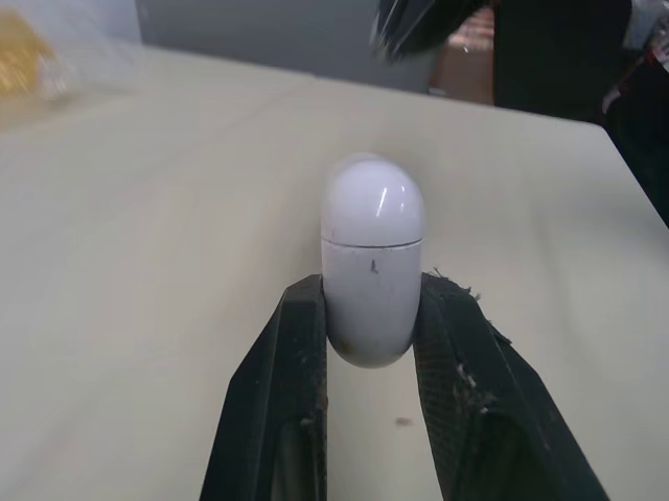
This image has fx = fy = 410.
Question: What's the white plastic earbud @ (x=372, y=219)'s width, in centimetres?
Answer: Roughly 1.9 centimetres.

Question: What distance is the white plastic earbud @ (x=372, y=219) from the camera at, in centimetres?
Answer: Its depth is about 7.4 centimetres.

